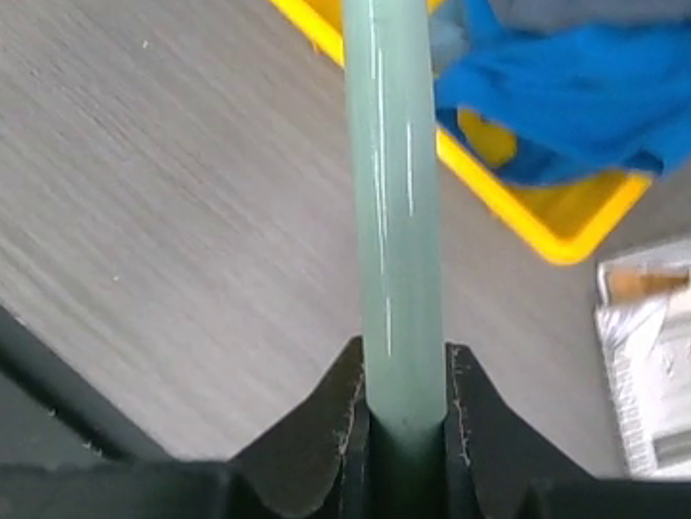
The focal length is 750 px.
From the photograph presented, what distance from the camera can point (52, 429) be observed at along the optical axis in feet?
1.553

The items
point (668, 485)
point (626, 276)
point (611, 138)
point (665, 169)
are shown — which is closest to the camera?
point (668, 485)

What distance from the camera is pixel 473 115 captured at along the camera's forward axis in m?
0.460

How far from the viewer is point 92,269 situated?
474 mm

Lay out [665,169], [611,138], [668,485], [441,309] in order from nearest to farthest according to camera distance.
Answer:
[668,485] → [441,309] → [665,169] → [611,138]

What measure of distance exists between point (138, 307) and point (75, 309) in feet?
0.123

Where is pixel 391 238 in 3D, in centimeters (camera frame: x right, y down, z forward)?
(0.6, -0.3, 9.6)

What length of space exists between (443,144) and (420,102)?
0.322m

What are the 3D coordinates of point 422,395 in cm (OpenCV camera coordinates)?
(1.0, 1.8, 9.8)

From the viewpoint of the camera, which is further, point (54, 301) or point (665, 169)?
point (54, 301)

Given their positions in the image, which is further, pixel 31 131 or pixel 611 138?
pixel 31 131

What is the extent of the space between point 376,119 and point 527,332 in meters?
0.400

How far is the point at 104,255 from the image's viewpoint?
18.65 inches

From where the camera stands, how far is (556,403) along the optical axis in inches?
18.63

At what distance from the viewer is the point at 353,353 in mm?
128

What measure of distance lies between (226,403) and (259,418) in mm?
22

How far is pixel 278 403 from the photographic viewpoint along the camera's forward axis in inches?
18.68

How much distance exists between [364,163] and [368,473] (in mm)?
39

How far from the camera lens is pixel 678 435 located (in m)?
0.448

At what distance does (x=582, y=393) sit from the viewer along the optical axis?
473mm

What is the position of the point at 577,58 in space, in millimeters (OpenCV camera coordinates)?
(121, -105, 381)

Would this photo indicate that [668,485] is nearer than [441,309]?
Yes

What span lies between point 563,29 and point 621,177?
0.308 feet
